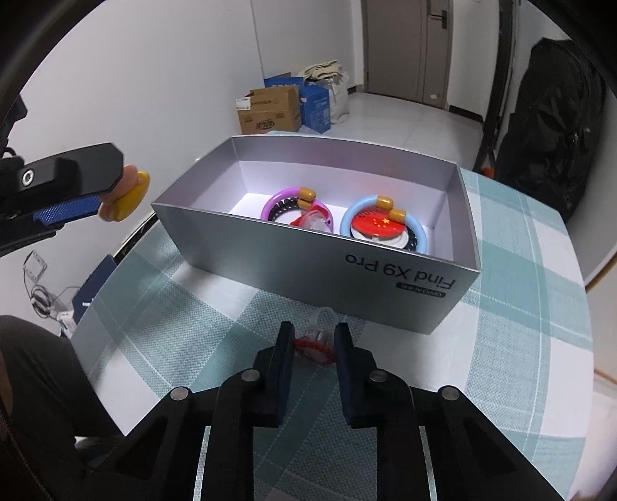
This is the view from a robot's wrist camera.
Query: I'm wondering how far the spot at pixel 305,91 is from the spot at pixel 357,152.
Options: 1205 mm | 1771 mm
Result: 1205 mm
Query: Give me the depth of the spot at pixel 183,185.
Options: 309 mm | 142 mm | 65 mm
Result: 142 mm
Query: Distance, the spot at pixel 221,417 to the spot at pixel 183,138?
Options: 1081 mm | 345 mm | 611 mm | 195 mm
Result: 1081 mm
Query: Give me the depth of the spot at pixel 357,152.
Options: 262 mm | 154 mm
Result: 154 mm
